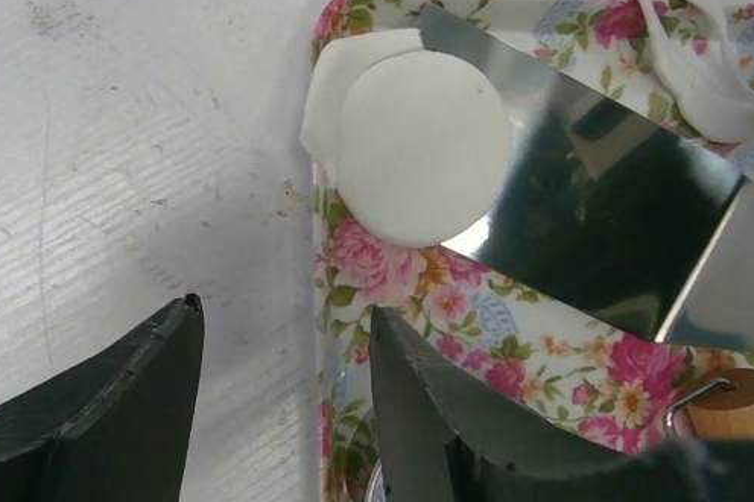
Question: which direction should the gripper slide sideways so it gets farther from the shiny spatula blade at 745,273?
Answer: left

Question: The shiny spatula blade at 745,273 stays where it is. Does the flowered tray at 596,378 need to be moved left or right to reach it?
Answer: right

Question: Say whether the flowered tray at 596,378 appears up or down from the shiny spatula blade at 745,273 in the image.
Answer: down

